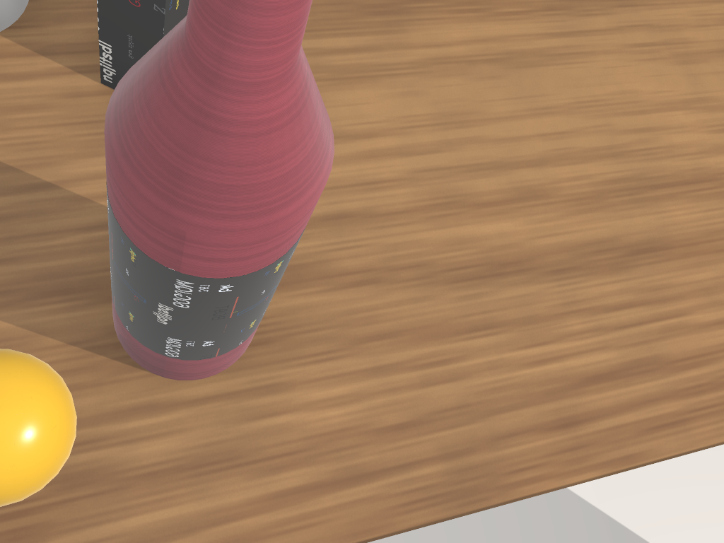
* **the spot at (149, 302) depth estimate:** 13.1 inches
* **lens-to-spot at (577, 344) distance:** 19.6 inches
* **the spot at (269, 151) distance from the spot at (149, 302):** 4.6 inches
* **the spot at (269, 151) distance from viewpoint:** 9.6 inches
* **the spot at (28, 508) camera range:** 15.3 inches
